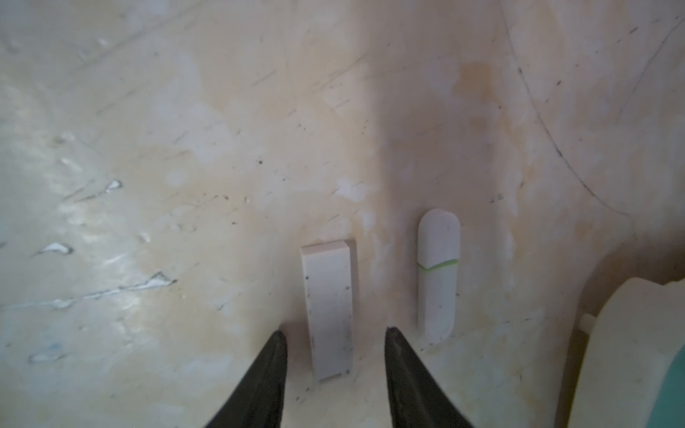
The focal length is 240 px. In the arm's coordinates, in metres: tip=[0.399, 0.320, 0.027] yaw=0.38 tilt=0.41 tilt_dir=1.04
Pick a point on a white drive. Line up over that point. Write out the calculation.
White drive: at (329, 293)
Spot straight below the gripper: (331, 333)
Offset right in the picture ≈ -0.003 m
Offset up in the picture ≈ 0.020 m
Picture right, in the arm's axes = (cos(yaw), sin(yaw)) = (cos(0.38), sin(0.38)) = (0.929, 0.371)
Picture up, in the arm's axes = (-sin(yaw), cos(yaw)) = (-0.371, 0.929)
Move = offset right × picture right + offset up × picture up = -0.003 × (0.929, 0.371) + 0.020 × (-0.371, 0.929) = (-0.010, 0.017) m
Target = tip + move = (0.399, 0.320) + (-0.010, 0.017) = (0.389, 0.337) m
Distance to move = √((-0.010)² + 0.017²) = 0.01972 m
Lined up before the move (within 0.02 m)? 0.01972 < 0.02, so yes
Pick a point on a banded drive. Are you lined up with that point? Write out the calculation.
Banded drive: at (437, 273)
Spot straight below the gripper: (331, 333)
Offset right in the picture ≈ 0.046 m
Offset up in the picture ≈ 0.021 m
Picture right, in the arm's axes = (cos(yaw), sin(yaw)) = (cos(0.38), sin(0.38)) = (0.929, 0.371)
Picture up, in the arm's axes = (-sin(yaw), cos(yaw)) = (-0.371, 0.929)
Move = offset right × picture right + offset up × picture up = 0.046 × (0.929, 0.371) + 0.021 × (-0.371, 0.929) = (0.035, 0.037) m
Target = tip + move = (0.399, 0.320) + (0.035, 0.037) = (0.434, 0.357) m
Distance to move = √(0.035² + 0.037²) = 0.051 m
Lined up (within 0.02 m)? 0.051 ≥ 0.02, so no
